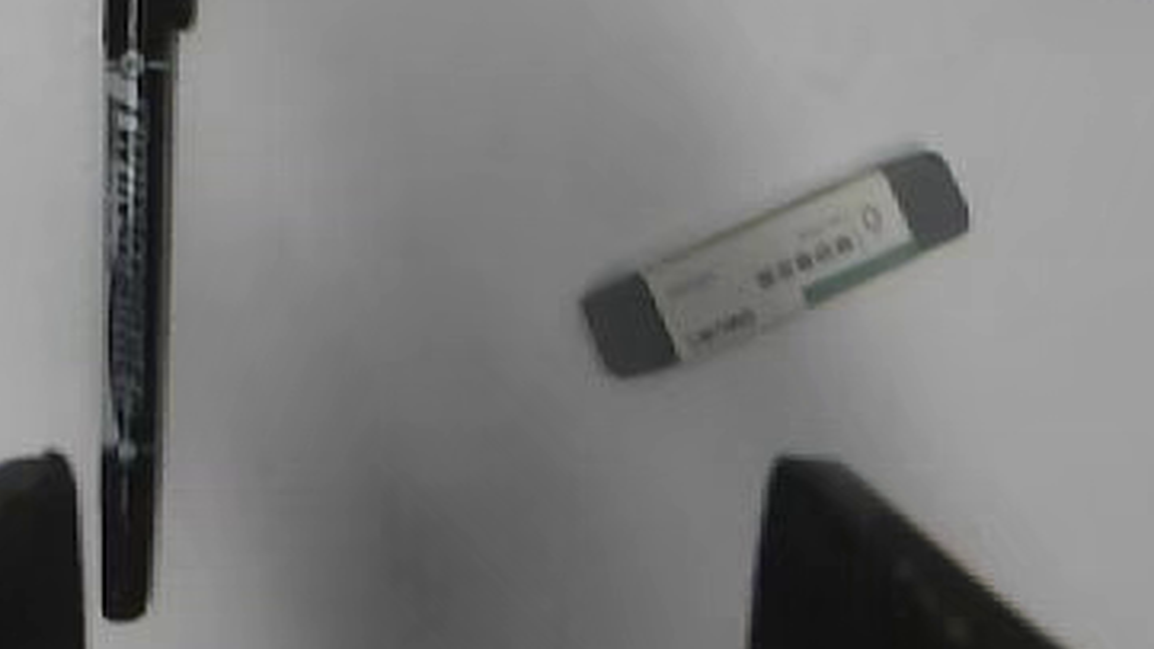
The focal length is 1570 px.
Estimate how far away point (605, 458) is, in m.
0.272
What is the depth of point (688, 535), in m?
0.273
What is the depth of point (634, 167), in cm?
27.3
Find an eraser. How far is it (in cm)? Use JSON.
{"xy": [771, 260], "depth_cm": 26.4}
